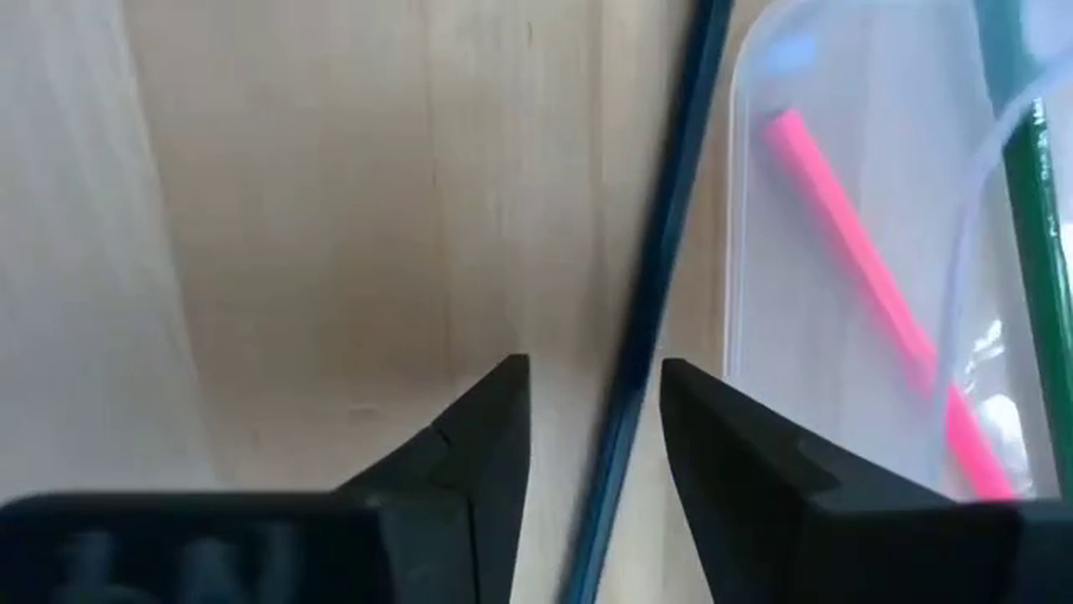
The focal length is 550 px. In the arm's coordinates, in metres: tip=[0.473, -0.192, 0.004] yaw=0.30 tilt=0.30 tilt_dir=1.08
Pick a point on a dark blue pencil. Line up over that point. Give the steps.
Dark blue pencil: pixel (646, 319)
Where the gripper would land: (577, 384)
Error right in the image ≈ 0.015 m
Error up in the image ≈ 0.013 m
Image right, in the arm's axes = (cos(yaw), sin(yaw)) = (cos(0.30), sin(0.30)) = (0.955, 0.296)
Image up, in the arm's axes = (-sin(yaw), cos(yaw)) = (-0.296, 0.955)
Move = error right · image right + error up · image up = 0.015 · (0.955, 0.296) + 0.013 · (-0.296, 0.955) = (0.010, 0.017) m
Goal = tip + move = (0.473, -0.192) + (0.010, 0.017) = (0.483, -0.175) m
Distance to move = √(0.010² + 0.017²) = 0.01972 m
Already lined up (within 0.02 m)? 0.01972 < 0.02, so yes
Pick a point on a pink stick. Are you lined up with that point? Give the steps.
Pink stick: pixel (872, 294)
Where the gripper would land: (577, 384)
Error right in the image ≈ 0.072 m
Error up in the image ≈ 0.017 m
Image right, in the arm's axes = (cos(yaw), sin(yaw)) = (cos(0.30), sin(0.30)) = (0.955, 0.296)
Image up, in the arm's axes = (-sin(yaw), cos(yaw)) = (-0.296, 0.955)
Move = error right · image right + error up · image up = 0.072 · (0.955, 0.296) + 0.017 · (-0.296, 0.955) = (0.064, 0.038) m
Goal = tip + move = (0.473, -0.192) + (0.064, 0.038) = (0.537, -0.154) m
Distance to move = √(0.064² + 0.038²) = 0.074 m
Lined up (within 0.02 m)? 0.074 ≥ 0.02, so no
